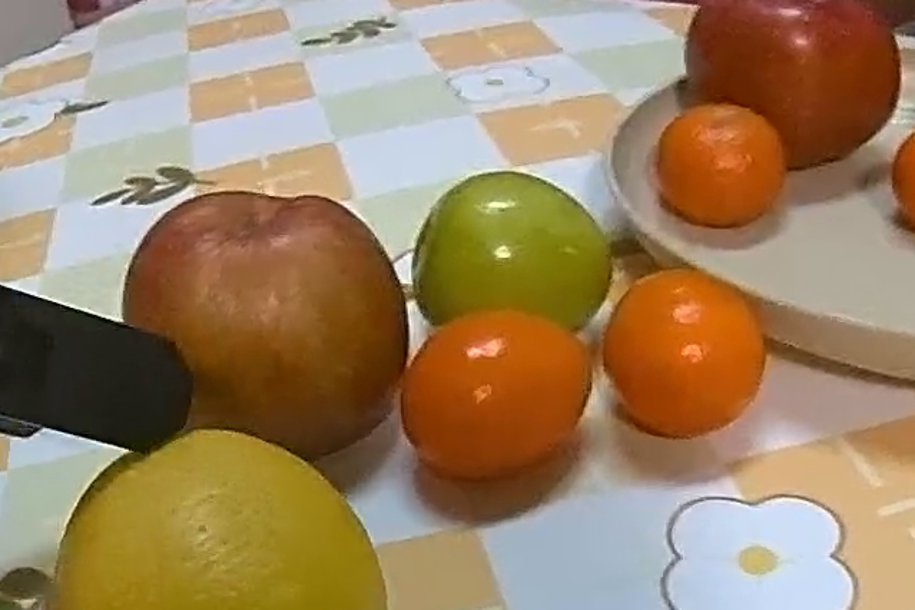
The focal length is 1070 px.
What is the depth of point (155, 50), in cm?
53.4
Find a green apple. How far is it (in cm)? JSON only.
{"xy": [503, 242], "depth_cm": 24.8}
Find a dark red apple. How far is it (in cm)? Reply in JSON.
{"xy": [279, 301], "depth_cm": 22.1}
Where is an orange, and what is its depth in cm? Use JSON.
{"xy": [686, 352], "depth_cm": 22.2}
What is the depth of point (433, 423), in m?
0.226
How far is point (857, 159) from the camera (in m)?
0.328
